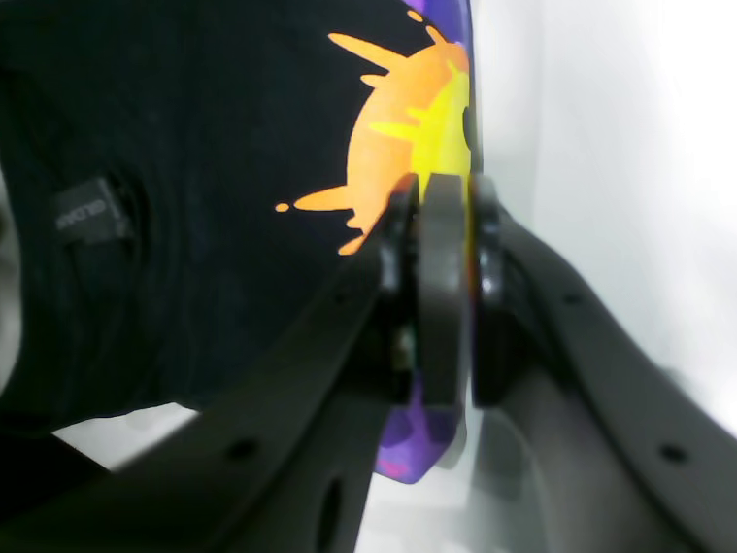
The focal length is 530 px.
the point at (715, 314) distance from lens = 15.1 centimetres
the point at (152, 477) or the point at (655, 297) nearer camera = the point at (152, 477)
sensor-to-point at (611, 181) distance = 16.7 centimetres
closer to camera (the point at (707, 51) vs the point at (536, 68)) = the point at (707, 51)
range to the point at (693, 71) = 15.1 centimetres
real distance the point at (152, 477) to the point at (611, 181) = 15.8 centimetres
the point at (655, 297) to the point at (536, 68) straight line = 9.0 centimetres
